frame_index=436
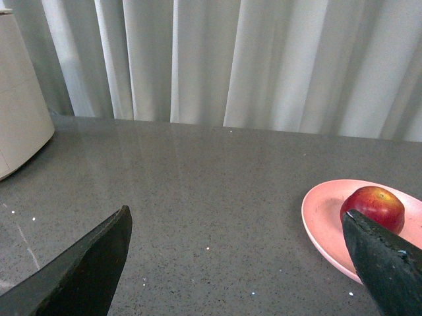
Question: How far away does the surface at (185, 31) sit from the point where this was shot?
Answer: 60.3 centimeters

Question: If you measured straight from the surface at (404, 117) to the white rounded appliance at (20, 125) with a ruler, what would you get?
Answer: 90.0 centimeters

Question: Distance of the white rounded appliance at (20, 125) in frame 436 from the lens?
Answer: 53.3 centimeters

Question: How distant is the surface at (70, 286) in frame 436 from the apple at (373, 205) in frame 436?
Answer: 40.4 centimeters

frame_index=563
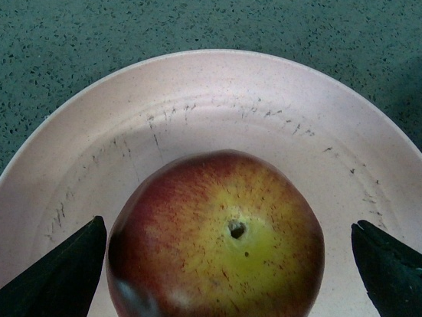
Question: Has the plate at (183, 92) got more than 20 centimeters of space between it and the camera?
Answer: no

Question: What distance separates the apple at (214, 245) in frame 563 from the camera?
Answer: 8.5 centimeters

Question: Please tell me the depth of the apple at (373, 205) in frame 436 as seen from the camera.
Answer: 36.8 centimeters

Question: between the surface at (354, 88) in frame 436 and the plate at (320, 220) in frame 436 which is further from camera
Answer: the surface at (354, 88) in frame 436

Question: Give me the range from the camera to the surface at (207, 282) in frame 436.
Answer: 33.6 centimeters

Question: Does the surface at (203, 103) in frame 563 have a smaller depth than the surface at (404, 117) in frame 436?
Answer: yes

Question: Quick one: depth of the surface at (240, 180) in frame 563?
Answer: 9.4 centimeters

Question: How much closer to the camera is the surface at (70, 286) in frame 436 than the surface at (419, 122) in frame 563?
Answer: 13.6 centimeters

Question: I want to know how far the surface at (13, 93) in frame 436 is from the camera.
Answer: 51.2 centimeters

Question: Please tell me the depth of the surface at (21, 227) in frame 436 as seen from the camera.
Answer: 42.1 centimeters

